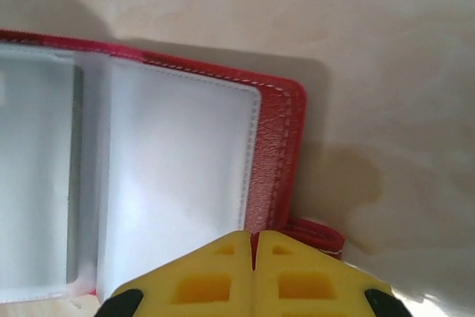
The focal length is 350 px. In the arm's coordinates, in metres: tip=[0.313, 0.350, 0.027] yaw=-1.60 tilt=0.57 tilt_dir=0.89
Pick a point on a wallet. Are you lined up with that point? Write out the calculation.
Wallet: at (116, 158)
Where the gripper would land: (274, 232)
Offset right in the image ≈ -0.061 m
Offset up in the image ≈ 0.016 m
Image right, in the arm's axes = (cos(yaw), sin(yaw)) = (cos(-1.60), sin(-1.60)) = (-0.029, -1.000)
Image up, in the arm's axes = (-sin(yaw), cos(yaw)) = (1.000, -0.029)
Move = offset right · image right + offset up · image up = -0.061 · (-0.029, -1.000) + 0.016 · (1.000, -0.029) = (0.018, 0.061) m
Target = tip + move = (0.313, 0.350) + (0.018, 0.061) = (0.331, 0.411) m
Distance to move = √(0.018² + 0.061²) = 0.064 m
Lined up (within 0.02 m)? 0.064 ≥ 0.02, so no
